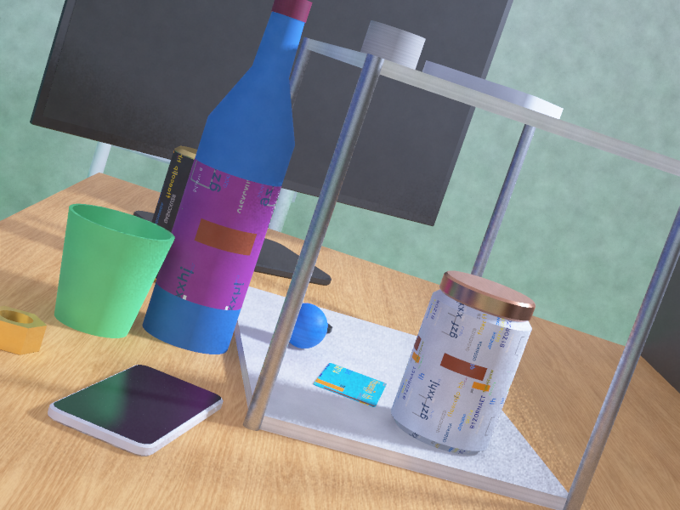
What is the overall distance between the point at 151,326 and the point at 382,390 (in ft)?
0.668

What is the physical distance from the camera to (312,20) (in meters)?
1.394

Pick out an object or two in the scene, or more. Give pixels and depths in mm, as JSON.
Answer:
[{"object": "jar", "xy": [462, 363], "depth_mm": 876}, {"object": "phone", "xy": [136, 409], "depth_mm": 764}]

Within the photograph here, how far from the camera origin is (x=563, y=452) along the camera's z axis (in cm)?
104.3

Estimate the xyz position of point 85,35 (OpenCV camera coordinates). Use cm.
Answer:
(-27.5, -23.7, 126.0)

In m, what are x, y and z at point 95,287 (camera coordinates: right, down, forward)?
(-0.190, 0.025, 0.905)

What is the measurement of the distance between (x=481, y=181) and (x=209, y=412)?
126.34 inches

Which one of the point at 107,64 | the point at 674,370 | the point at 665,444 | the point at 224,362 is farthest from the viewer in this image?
the point at 674,370

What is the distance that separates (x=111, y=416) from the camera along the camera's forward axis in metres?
0.738

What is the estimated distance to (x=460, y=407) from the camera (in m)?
0.881

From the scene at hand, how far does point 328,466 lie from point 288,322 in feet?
0.337

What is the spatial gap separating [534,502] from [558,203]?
319.7 cm

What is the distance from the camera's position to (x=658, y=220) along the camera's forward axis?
4038 mm

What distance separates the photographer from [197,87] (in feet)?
4.414

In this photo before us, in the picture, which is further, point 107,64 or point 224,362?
point 107,64

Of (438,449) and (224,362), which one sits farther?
(224,362)

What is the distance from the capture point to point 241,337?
3.338 feet

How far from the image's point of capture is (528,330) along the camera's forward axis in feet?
2.927
